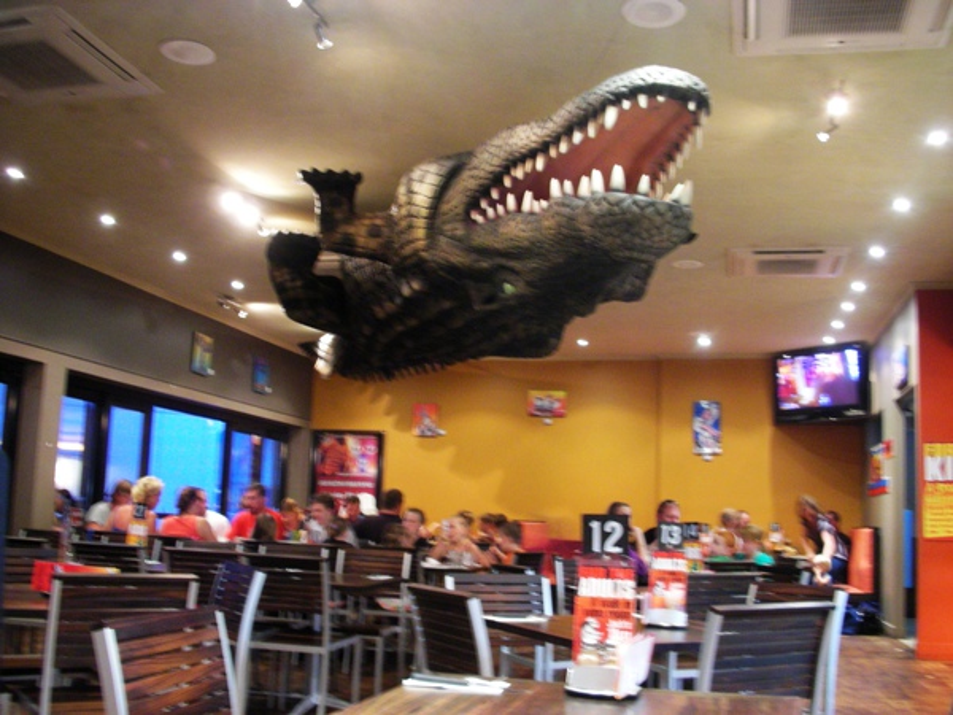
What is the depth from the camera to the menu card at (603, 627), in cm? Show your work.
Edge pixels: (619, 556), (603, 698)
Actual size parallel to the image plane ≈ 28.5 cm
Size in pixels = √((619 - 603)² + (698 - 556)²) = 143 px
Focal length ≈ 960 px
Distance = focal length · actual size / size in pixels = 960 · 28.5 / 143 = 191.3 cm
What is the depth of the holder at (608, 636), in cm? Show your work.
Edge pixels: (620, 557), (602, 698)
Actual size parallel to the image plane ≈ 28.2 cm
Size in pixels = √((620 - 602)² + (698 - 557)²) = 142 px
Distance = focal length · actual size / size in pixels = 960 · 28.2 / 142 = 190.6 cm
